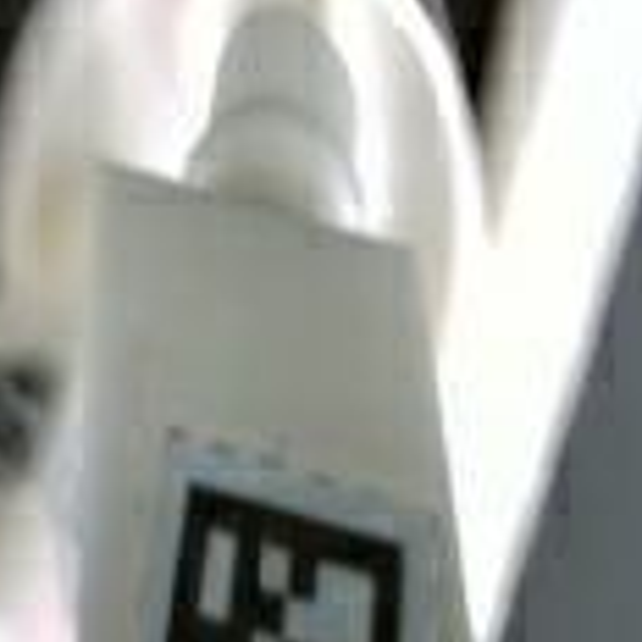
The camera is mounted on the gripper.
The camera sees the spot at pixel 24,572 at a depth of 0.135 m.
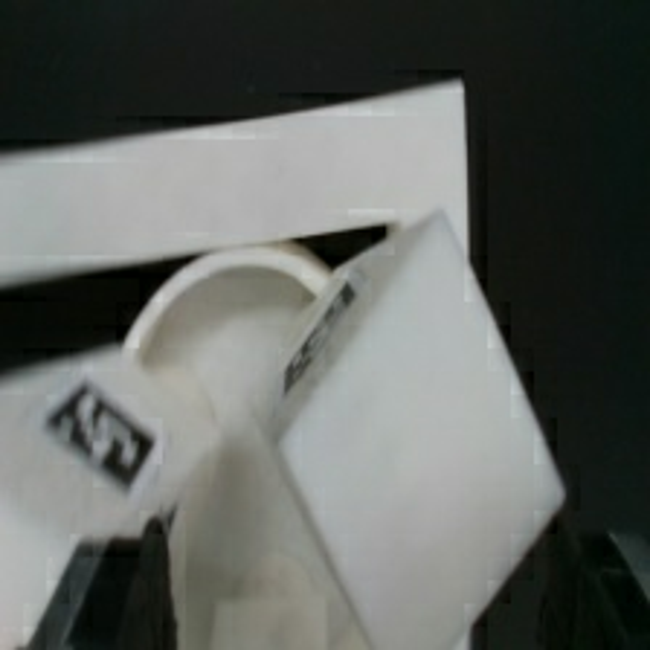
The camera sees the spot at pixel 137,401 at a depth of 0.134 m.
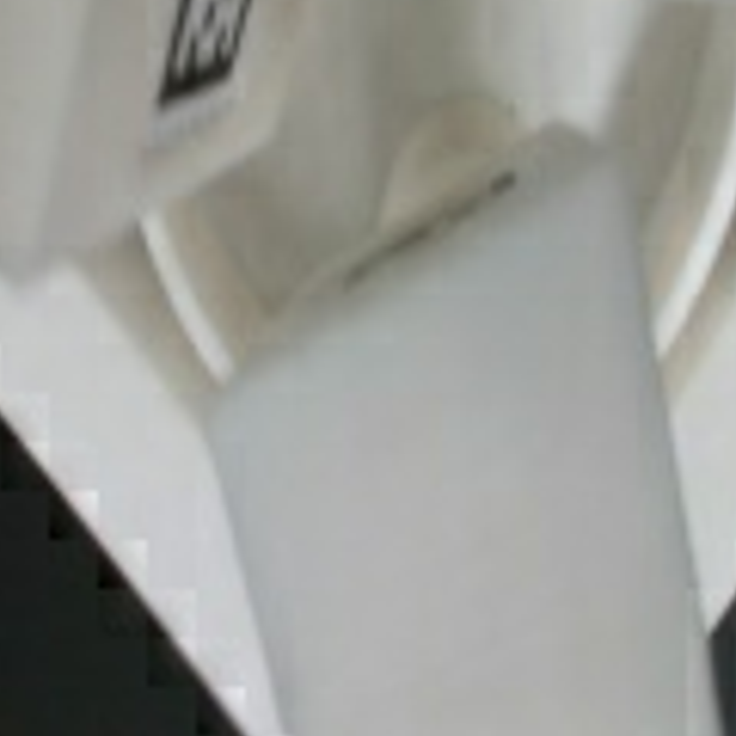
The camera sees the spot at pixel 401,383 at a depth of 0.075 m.
